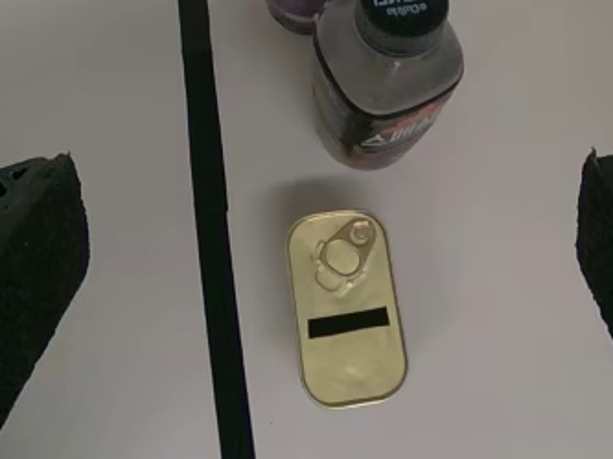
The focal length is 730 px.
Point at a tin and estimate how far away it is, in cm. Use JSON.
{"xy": [339, 257], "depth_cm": 39.1}
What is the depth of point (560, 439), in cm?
41.7
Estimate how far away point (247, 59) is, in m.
0.472
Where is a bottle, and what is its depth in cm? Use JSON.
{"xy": [389, 70], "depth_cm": 33.2}
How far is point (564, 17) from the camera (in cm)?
51.1
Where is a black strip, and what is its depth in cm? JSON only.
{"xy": [238, 450], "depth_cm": 39.5}
